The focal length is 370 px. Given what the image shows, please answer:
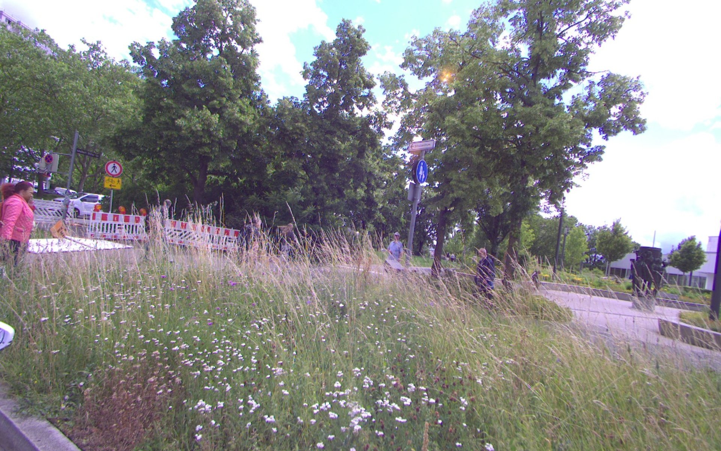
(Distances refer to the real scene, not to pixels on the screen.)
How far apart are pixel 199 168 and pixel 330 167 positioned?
24.7ft

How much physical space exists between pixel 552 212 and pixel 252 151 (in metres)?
21.0

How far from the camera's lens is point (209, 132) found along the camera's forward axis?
15.1 m

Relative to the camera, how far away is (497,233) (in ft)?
92.0

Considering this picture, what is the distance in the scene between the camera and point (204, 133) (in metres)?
14.9

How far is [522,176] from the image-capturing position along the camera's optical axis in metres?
12.2

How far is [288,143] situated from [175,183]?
9113 mm

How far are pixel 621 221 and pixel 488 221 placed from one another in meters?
13.4

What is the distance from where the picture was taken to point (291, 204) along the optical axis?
54.1 ft

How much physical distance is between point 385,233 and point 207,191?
94.0 feet

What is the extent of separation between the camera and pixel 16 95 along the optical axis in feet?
102

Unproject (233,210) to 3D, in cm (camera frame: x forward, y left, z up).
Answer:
(1971, 683, 129)

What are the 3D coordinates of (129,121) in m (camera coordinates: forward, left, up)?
(15.58, 9.79, 4.60)

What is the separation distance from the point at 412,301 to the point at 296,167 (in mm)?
12319

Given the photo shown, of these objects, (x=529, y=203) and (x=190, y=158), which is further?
(x=190, y=158)

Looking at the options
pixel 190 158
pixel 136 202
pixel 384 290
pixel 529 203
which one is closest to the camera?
pixel 384 290

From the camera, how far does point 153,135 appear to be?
52.6ft

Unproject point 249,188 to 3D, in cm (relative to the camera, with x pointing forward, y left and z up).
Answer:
(2156, 655, 265)

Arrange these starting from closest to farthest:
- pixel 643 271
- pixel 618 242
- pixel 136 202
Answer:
1. pixel 136 202
2. pixel 643 271
3. pixel 618 242

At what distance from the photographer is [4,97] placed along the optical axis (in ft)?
101

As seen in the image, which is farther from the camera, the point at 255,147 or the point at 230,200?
the point at 230,200

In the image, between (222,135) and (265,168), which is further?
(265,168)

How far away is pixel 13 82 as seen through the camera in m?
28.0
